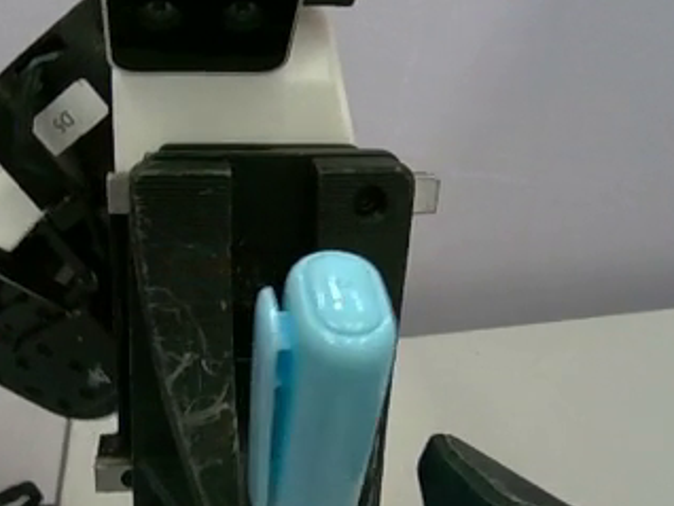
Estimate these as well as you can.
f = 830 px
Q: What distance is point column 77, row 189 from the camera at?
A: Approx. 27.3cm
Q: Which one's further back, point column 255, row 369 or point column 172, row 288?
A: Point column 172, row 288
Q: Say whether point column 598, row 460 is located less than 40cm from the camera that shot this.
A: No
Q: How far off is point column 215, row 407 from whoever took this picture?
A: Approx. 17.1cm
Q: From where this photo was taken, how far away is point column 221, row 166?
A: Approx. 18.3cm
Q: How far does the camera sit from point column 204, row 83?
A: Approx. 20.2cm
Q: For the log: distance between point column 598, row 460 and point column 204, row 83?
A: Approx. 54.1cm
